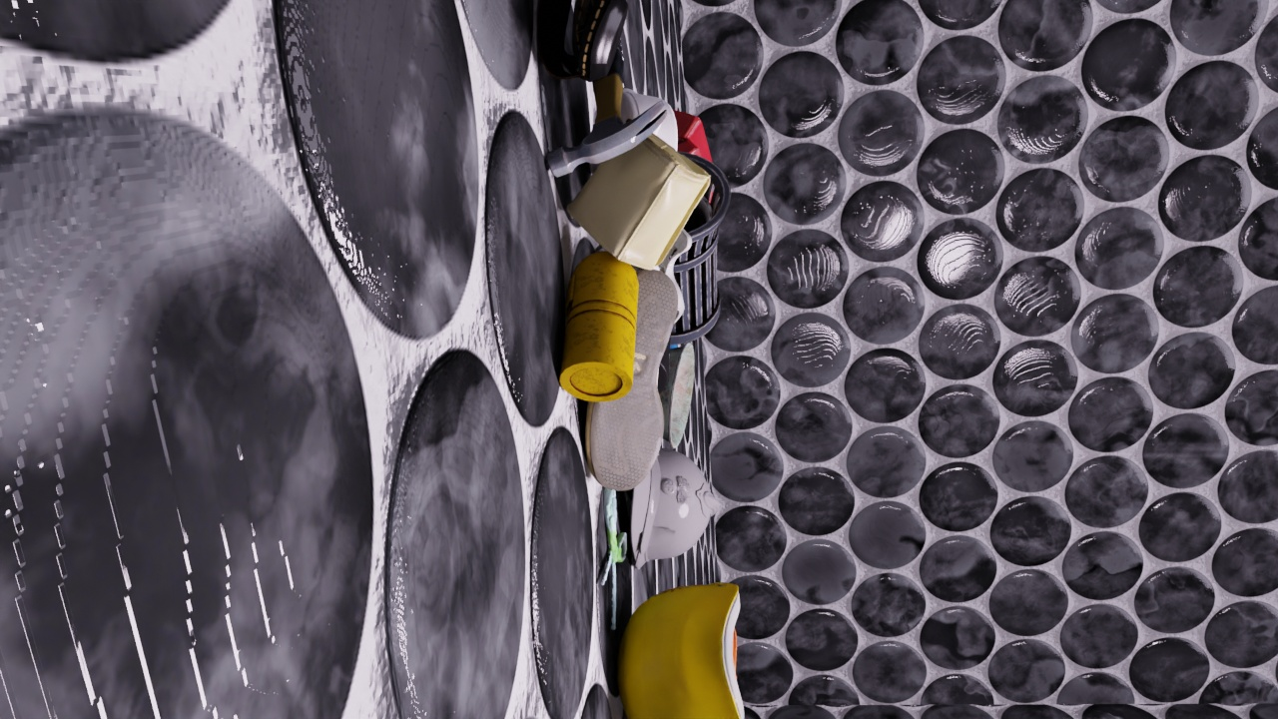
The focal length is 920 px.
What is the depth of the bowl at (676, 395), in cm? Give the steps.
Opposite edges: (688, 342), (672, 448)
Real size across the line of sight: about 15.5 cm
Apparent size = sqrt((688 - 672)^2 + (448 - 342)^2) = 107 px
Depth = focal length * real size / apparent size = 920 * 15.5 / 107 = 133.3 cm
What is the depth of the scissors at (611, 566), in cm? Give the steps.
Opposite edges: (616, 491), (611, 630)
Real size across the line of sight: about 16.5 cm
Apparent size = sqrt((616 - 611)^2 + (630 - 491)^2) = 139 px
Depth = focal length * real size / apparent size = 920 * 16.5 / 139 = 109.2 cm
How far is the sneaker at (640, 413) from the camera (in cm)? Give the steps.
Opposite edges: (647, 269), (617, 491)
Real size across the line of sight: about 24.8 cm
Apparent size = sqrt((647 - 617)^2 + (491 - 269)^2) = 224 px
Depth = focal length * real size / apparent size = 920 * 24.8 / 224 = 101.9 cm
